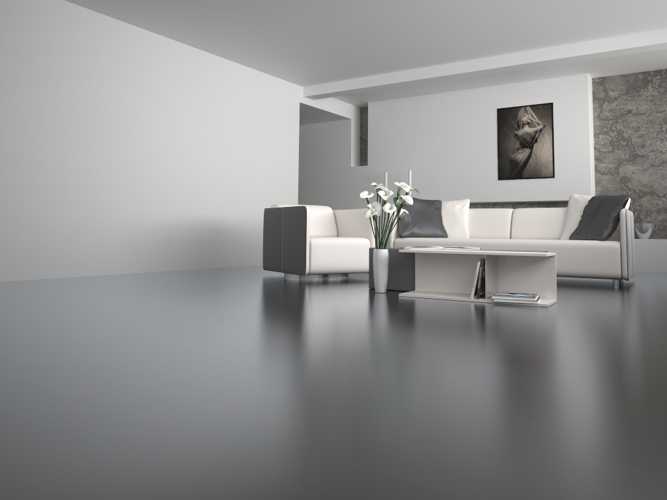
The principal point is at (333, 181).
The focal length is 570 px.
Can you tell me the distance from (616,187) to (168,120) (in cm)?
557

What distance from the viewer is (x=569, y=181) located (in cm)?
739

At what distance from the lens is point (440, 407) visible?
4.67ft

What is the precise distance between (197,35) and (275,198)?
7.96 feet

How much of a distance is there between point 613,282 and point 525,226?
108 cm

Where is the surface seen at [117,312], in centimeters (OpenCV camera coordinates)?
(-112, 69, 299)

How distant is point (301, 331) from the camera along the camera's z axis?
2500 millimetres

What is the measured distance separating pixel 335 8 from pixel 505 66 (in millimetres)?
2371

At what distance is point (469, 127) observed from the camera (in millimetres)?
8199

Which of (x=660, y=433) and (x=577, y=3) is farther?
(x=577, y=3)

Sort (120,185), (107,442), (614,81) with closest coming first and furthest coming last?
1. (107,442)
2. (120,185)
3. (614,81)

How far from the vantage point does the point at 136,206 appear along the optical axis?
18.9 ft

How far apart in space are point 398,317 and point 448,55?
446 cm

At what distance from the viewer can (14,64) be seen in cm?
481

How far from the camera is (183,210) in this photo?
247 inches

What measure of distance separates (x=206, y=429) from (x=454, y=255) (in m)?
2.99

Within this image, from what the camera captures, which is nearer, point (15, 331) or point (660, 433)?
point (660, 433)

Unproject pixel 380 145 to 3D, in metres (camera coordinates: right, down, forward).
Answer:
(0.73, -0.56, 8.98)

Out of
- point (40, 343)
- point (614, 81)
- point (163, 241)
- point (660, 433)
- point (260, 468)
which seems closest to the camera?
point (260, 468)

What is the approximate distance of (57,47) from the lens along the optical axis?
5.13m

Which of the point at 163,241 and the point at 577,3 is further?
the point at 163,241

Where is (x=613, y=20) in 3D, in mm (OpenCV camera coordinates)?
(2712, -1555, 5547)

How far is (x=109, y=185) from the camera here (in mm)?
5515
